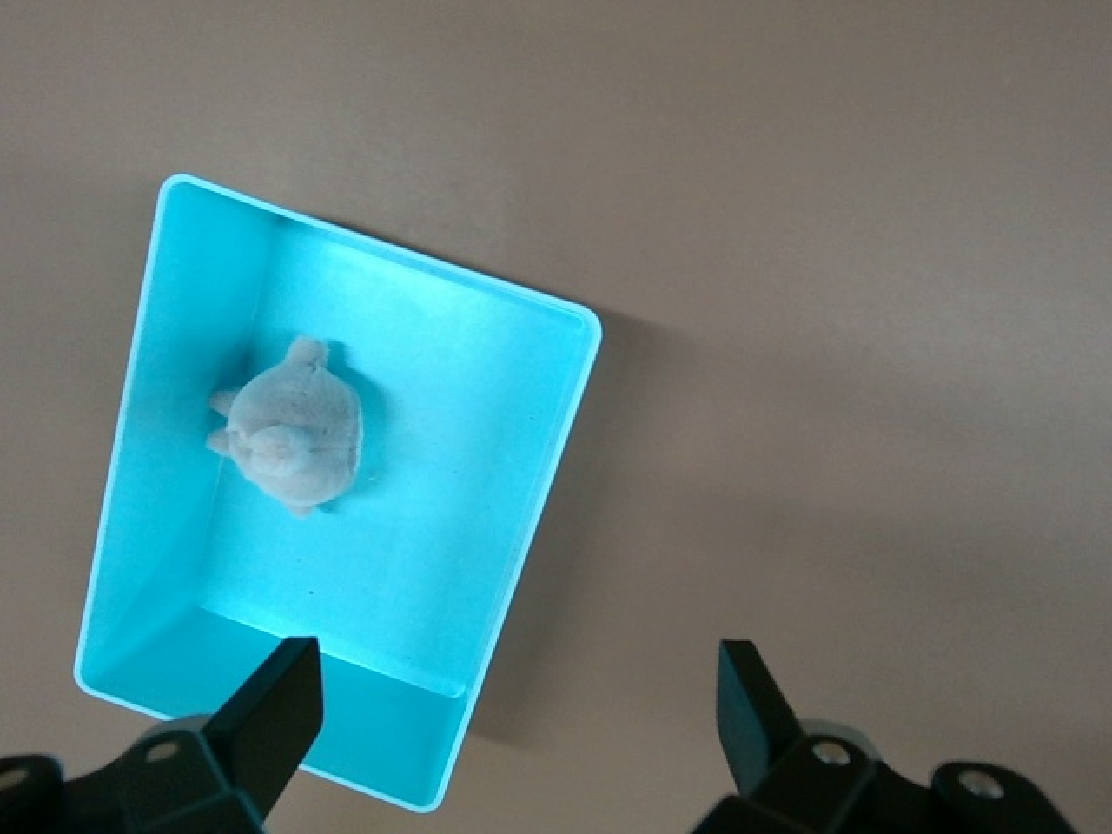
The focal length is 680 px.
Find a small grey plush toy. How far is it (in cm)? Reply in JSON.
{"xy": [291, 435], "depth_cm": 37.8}
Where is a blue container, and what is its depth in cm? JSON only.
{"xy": [464, 364], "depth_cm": 45.3}
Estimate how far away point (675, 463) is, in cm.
45.5
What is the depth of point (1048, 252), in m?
0.41
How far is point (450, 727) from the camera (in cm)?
46.8
